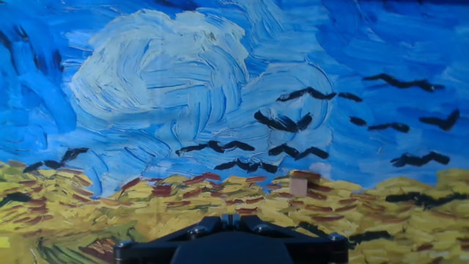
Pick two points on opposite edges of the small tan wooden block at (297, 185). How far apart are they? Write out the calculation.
Real size ≈ 2.1 cm
Edges: (289, 185), (307, 187)
Apparent size = √((307 - 289)² + (187 - 185)²) = 18 px
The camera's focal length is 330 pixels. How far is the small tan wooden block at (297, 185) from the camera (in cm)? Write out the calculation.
Distance from the camera = focal length × real size / apparent size = 330 × 2.1 / 18 = 38.5 cm
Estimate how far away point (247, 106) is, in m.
0.42
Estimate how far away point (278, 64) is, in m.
0.41
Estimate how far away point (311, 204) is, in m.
0.42
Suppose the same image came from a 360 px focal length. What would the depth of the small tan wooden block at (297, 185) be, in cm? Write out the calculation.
Distance from the camera = focal length × real size / apparent size = 360 × 2.1 / 18 = 42.0 cm
